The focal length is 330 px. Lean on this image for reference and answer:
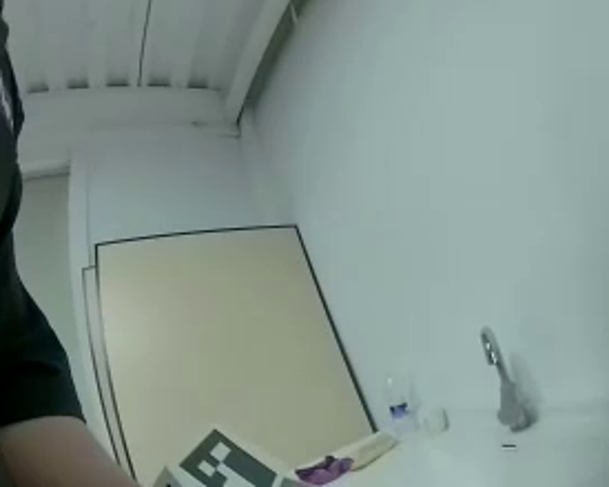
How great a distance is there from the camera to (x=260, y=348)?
53.30 inches

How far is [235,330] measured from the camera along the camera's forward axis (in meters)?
1.370

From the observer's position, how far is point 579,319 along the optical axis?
1.719 ft

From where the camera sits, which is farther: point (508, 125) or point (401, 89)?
point (401, 89)

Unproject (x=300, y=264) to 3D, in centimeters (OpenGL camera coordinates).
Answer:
(-2.2, -9.6, -161.3)

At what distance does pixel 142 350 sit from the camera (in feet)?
4.070

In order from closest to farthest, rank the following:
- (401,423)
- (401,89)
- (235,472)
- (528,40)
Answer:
(235,472) < (528,40) < (401,423) < (401,89)

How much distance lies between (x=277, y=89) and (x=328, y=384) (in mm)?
1570

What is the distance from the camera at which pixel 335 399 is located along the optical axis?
1290 mm

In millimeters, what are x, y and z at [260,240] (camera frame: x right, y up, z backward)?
(-202, 17, -1636)

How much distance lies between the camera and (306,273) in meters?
1.597

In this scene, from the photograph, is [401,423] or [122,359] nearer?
[401,423]

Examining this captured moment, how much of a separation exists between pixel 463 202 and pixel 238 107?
1808 millimetres

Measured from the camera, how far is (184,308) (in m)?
1.375

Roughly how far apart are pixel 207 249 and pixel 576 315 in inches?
55.84

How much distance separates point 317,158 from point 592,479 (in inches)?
58.93

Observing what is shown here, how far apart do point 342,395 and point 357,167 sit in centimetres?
90.9

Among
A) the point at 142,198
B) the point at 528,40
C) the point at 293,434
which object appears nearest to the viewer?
the point at 528,40

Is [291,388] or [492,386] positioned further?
[291,388]

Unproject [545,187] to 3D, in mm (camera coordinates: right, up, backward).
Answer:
(501, 155, -616)

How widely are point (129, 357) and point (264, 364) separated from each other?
1.668ft

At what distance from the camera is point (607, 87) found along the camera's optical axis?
0.494 metres

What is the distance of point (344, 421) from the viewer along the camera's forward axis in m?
1.245
